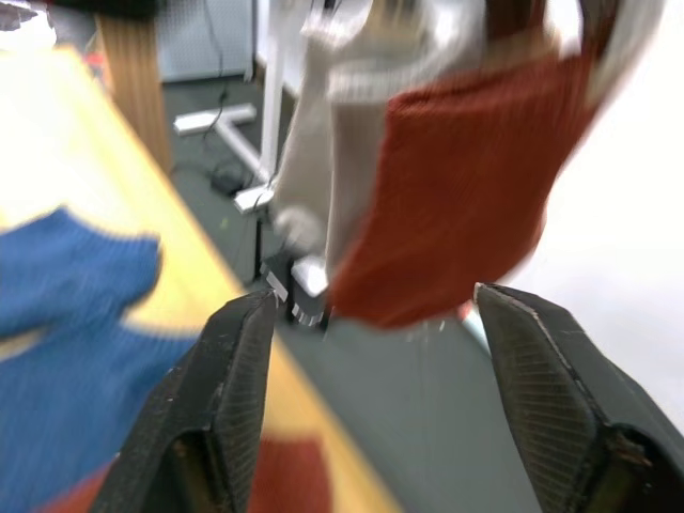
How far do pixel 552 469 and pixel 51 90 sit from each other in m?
0.486

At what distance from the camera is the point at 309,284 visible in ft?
3.361

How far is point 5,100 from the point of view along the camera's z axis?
36.3 centimetres

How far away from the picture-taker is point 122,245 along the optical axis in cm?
27.0

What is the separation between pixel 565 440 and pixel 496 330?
0.105 ft

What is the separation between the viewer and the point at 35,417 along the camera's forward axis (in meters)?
0.189

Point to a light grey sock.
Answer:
(311, 160)

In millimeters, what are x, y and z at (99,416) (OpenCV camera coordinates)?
(-117, 78, 197)

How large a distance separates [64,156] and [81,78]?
0.462 ft

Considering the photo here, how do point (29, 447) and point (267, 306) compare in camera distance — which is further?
point (29, 447)

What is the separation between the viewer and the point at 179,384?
65mm

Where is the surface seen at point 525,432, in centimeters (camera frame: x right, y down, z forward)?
(3.4, 3.4, 7.8)

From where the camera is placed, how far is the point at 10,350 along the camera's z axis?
8.26 inches

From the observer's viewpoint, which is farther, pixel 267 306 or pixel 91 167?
pixel 91 167

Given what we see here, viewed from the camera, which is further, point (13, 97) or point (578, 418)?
point (13, 97)

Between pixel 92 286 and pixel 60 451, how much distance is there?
9.3 centimetres

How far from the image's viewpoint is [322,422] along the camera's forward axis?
0.213 meters

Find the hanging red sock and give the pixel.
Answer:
(460,182)

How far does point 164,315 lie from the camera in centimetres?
24.4
